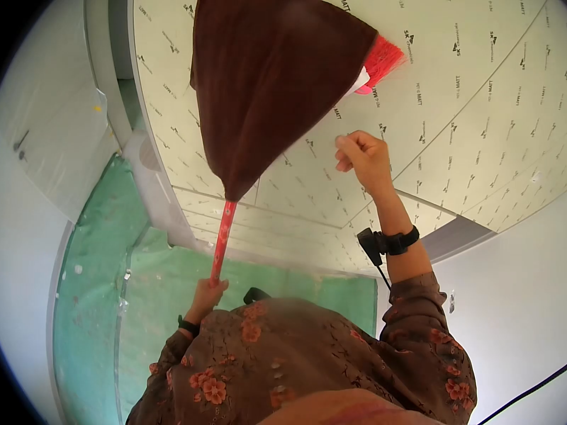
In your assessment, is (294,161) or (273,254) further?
(273,254)

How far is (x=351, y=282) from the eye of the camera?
1507mm

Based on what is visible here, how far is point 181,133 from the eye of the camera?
1.804 ft

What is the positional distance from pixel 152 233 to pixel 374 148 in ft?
5.057

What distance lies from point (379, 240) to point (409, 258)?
0.210ft

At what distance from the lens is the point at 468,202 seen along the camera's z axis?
21.82 inches

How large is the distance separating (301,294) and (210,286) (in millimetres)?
1074

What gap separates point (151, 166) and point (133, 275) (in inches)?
35.22

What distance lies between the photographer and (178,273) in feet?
4.385

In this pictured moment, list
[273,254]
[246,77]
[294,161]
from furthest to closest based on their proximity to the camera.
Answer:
[273,254]
[294,161]
[246,77]

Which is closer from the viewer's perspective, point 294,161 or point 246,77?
point 246,77

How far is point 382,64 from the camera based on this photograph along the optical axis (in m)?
0.257

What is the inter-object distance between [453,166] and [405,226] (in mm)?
330

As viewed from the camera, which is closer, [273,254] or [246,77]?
[246,77]

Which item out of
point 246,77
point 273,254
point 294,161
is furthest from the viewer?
point 273,254

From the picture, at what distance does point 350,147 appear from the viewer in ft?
1.028

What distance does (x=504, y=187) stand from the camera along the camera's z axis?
43.2 cm

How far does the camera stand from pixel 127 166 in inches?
58.06

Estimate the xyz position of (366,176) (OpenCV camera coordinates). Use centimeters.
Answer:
(12.5, -5.6, 31.4)

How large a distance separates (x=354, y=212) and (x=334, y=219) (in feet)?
0.292

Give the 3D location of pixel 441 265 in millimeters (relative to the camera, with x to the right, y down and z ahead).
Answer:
(849, 291, 933)

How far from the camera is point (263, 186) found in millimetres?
720

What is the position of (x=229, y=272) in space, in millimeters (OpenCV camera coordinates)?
(-374, 410, 1431)
